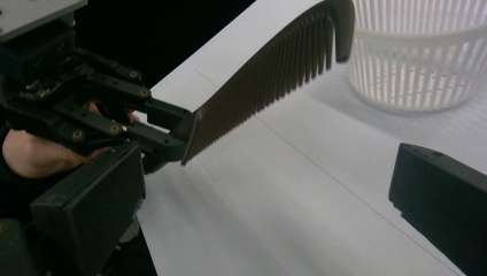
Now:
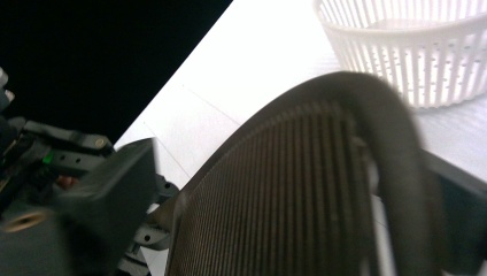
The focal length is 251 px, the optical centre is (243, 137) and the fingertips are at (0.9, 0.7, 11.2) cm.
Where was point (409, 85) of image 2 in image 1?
[400, 92]
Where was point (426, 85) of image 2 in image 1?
[413, 93]
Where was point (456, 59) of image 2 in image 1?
[438, 76]
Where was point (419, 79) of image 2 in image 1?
[409, 88]
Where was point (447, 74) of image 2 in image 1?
[430, 86]
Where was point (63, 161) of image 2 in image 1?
[104, 81]
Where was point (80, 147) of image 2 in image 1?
[118, 74]
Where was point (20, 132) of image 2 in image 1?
[72, 53]
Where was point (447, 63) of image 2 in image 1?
[431, 78]
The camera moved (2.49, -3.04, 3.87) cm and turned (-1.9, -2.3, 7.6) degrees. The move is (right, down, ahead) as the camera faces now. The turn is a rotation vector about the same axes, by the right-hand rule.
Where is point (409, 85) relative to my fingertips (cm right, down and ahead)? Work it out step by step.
Same point in image 1: (400, 92)
Lens distortion: small
With the camera's turn undone = (400, 92) rotated by (1.9, 2.3, -7.6) degrees = (407, 60)
Parallax in y = 60 - 85 = -25 px
Pixels from centre = 60 - 137 = -77 px
Depth = (focal length · move down - pixels from centre · move ahead) / parallax = (251 · (-3.04) - (-77) · 3.87) / (-25) = (-763.04 - (-297.99)) / (-25) = -465.05 / (-25) = 18.6 cm
Right of the camera ≈ 12.5 cm
Down from the camera ≈ -3.9 cm
Offset = (right, down, depth) - fingertips = (12.5, -3.9, 18.6) - (0.9, 0.7, 11.2) = (11.6, -4.6, 7.4) cm
Between the fingers? no
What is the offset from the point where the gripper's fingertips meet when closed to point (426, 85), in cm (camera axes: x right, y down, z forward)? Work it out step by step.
Same point in image 1: (413, 93)
Lens distortion: small
With the camera's turn undone = (413, 93) rotated by (1.9, 2.3, -7.6) degrees = (421, 59)
Parallax in y = 59 - 85 = -26 px
Pixels from centre = 59 - 137 = -78 px
Depth = (focal length · move down - pixels from centre · move ahead) / parallax = (251 · (-3.04) - (-78) · 3.87) / (-26) = (-763.04 - (-301.86)) / (-26) = -461.18 / (-26) = 17.7 cm
Right of the camera ≈ 13.1 cm
Down from the camera ≈ -3.7 cm
Offset = (right, down, depth) - fingertips = (13.1, -3.7, 17.7) - (0.9, 0.7, 11.2) = (12.2, -4.4, 6.5) cm
Between the fingers? no
